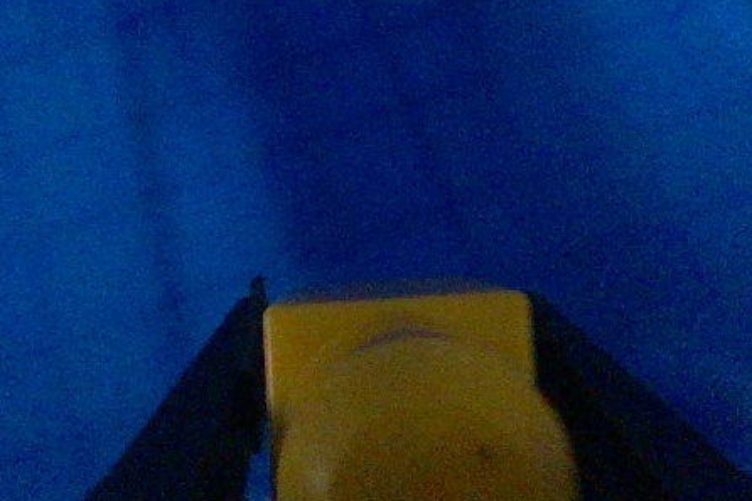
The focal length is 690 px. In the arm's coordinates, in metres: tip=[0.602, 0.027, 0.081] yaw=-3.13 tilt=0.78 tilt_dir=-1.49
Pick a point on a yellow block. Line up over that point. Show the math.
Yellow block: at (412, 427)
Spot straight below the gripper: (386, 331)
Offset right in the image ≈ 0.002 m
Offset up in the image ≈ -0.011 m
Image right, in the arm's axes = (cos(yaw), sin(yaw)) = (cos(-3.13), sin(-3.13)) = (-1.000, -0.012)
Image up, in the arm's axes = (-sin(yaw), cos(yaw)) = (0.012, -1.000)
Move = offset right × image right + offset up × image up = 0.002 × (-1.000, -0.012) + (-0.011) × (0.012, -1.000) = (-0.002, 0.011) m
Goal = tip + move = (0.602, 0.027) + (-0.002, 0.011) = (0.600, 0.038) m
Distance to move = √((-0.002)² + 0.011²) = 0.011 m
Lined up already (within 0.02 m)? 0.011 < 0.02, so yes
